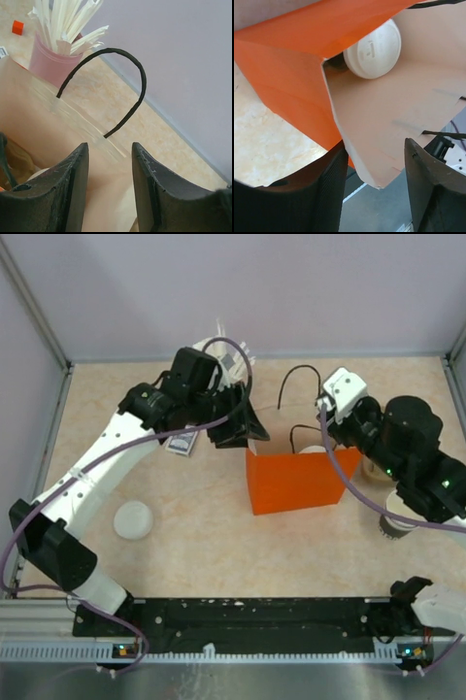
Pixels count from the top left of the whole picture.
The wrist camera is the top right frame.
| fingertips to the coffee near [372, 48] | 16.9 cm |
